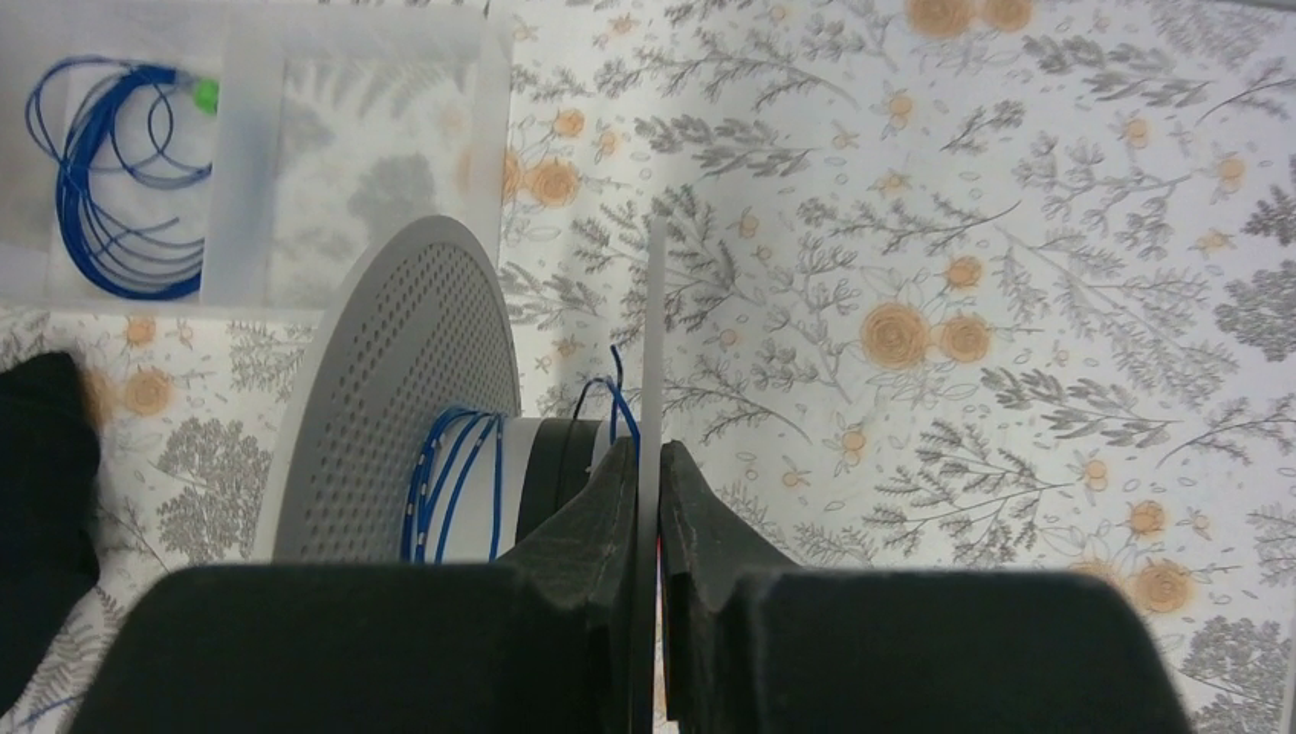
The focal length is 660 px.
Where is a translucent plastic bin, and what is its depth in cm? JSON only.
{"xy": [353, 136], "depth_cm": 41.0}
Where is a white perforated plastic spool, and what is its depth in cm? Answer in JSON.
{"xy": [411, 355], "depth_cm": 16.4}
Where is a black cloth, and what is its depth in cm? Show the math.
Location: (46, 428)
Edges: (49, 354), (49, 643)
Size in the image = 643 − 354 = 289 px
Real size ≈ 16.9 cm
Distance = focal length × real size / size in the image = 660 × 16.9 / 289 = 38.6 cm
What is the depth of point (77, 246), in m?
0.404
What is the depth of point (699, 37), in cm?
40.4
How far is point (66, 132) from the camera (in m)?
0.411
